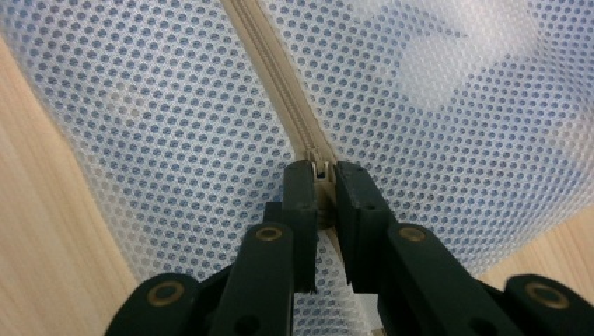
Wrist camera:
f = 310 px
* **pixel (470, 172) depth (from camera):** 106 millimetres
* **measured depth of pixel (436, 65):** 111 millimetres
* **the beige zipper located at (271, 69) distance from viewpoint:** 101 millimetres
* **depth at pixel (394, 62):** 107 millimetres
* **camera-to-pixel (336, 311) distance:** 94 millimetres
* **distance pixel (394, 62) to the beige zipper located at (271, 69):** 44 millimetres
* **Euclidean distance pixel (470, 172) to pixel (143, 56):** 115 millimetres
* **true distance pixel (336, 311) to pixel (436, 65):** 93 millimetres
